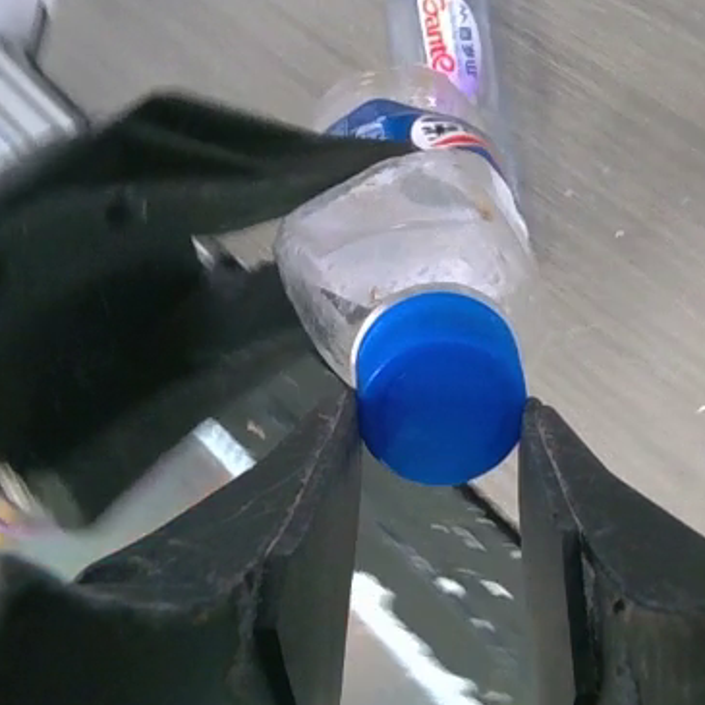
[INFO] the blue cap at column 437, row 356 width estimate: 1.1 in.
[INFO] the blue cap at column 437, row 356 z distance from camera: 5.3 in.
